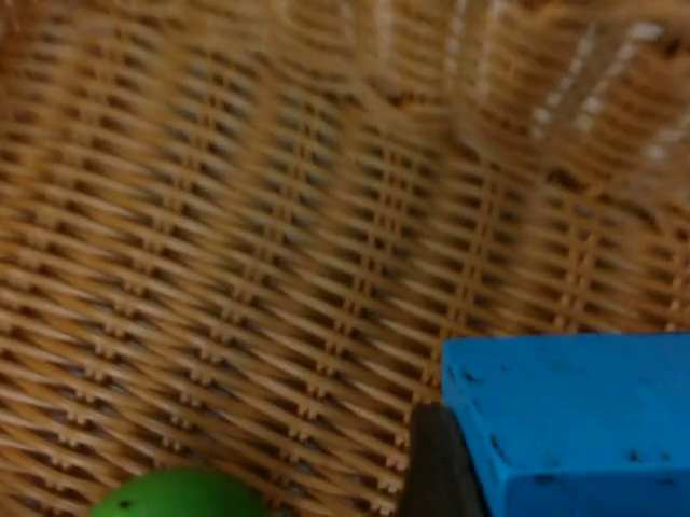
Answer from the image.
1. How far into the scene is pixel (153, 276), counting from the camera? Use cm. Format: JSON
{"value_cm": 16.1}
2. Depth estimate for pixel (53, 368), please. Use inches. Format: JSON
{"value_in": 6.2}
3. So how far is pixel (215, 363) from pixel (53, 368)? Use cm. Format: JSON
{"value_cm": 3.8}
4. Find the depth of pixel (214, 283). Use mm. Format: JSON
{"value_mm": 163}
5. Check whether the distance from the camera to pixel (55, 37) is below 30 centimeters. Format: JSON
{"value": true}
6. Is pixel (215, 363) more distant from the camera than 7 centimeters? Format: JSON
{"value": true}
